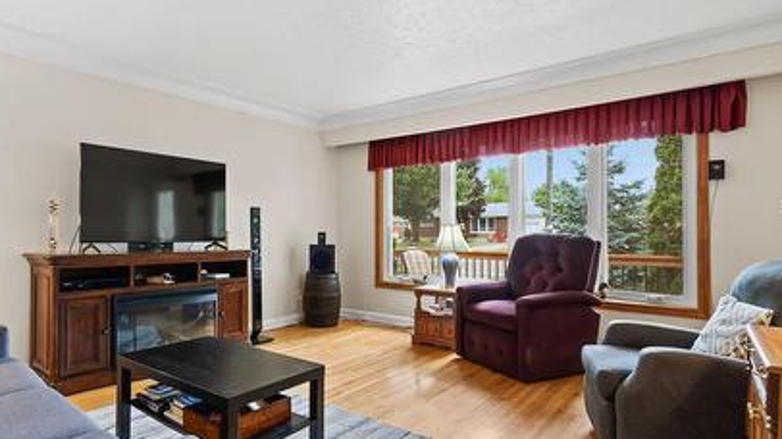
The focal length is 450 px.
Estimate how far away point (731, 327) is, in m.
1.916
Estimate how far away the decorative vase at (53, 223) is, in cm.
315.2
